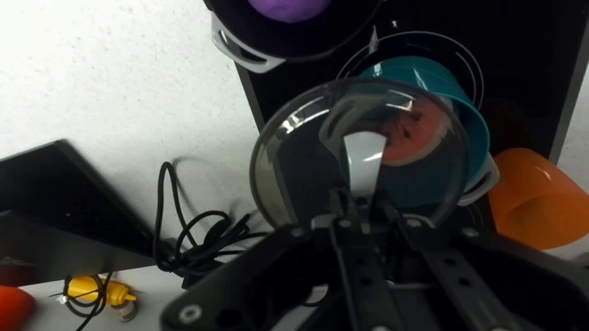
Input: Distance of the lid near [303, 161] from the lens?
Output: approx. 163 mm
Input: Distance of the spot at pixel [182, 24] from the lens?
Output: approx. 306 mm
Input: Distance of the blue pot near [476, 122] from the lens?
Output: approx. 245 mm
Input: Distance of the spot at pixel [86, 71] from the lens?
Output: approx. 348 mm
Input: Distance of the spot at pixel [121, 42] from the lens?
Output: approx. 323 mm
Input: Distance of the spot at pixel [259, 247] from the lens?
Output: approx. 112 mm
